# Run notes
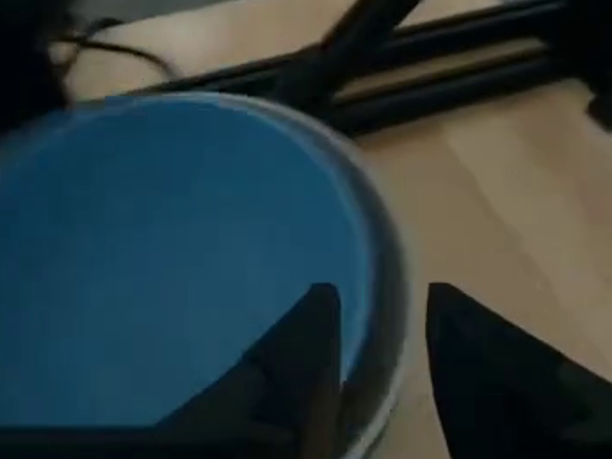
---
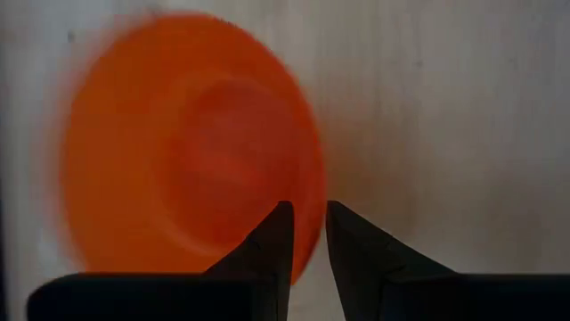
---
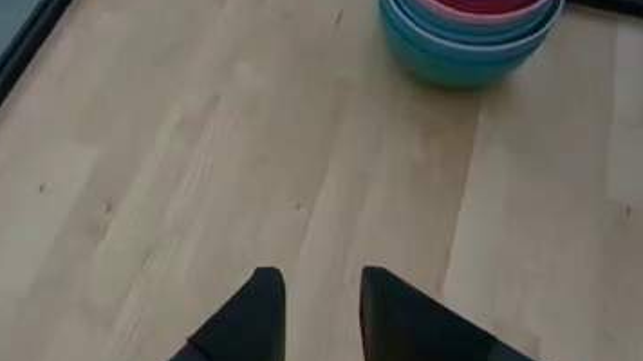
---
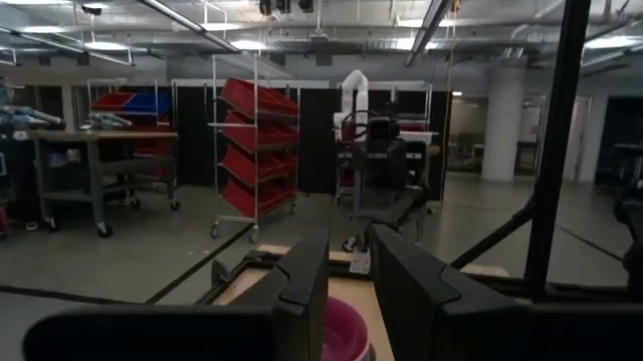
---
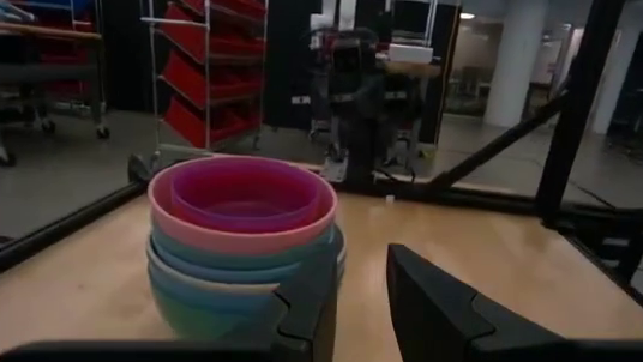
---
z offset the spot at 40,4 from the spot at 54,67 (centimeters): 97.6
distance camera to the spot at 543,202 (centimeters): 71.1
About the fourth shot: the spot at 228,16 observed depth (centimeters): 491.4
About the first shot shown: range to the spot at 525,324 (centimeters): 28.7
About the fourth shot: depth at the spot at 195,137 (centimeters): 482.7
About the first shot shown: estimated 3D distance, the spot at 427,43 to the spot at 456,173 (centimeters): 10.4
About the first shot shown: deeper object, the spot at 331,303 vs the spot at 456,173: spot at 456,173
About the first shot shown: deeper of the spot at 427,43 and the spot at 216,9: spot at 216,9
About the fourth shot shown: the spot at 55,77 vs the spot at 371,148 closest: spot at 371,148
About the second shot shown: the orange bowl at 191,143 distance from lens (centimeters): 15.1
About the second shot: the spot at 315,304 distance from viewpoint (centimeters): 14.4
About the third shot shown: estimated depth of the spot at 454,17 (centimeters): 53.2
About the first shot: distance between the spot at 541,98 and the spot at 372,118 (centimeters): 12.1
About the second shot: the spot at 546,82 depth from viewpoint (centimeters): 10.6
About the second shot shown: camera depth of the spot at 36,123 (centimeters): 21.0
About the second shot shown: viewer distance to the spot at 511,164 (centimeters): 11.1
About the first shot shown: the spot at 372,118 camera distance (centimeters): 37.0
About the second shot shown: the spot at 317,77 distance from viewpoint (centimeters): 13.5
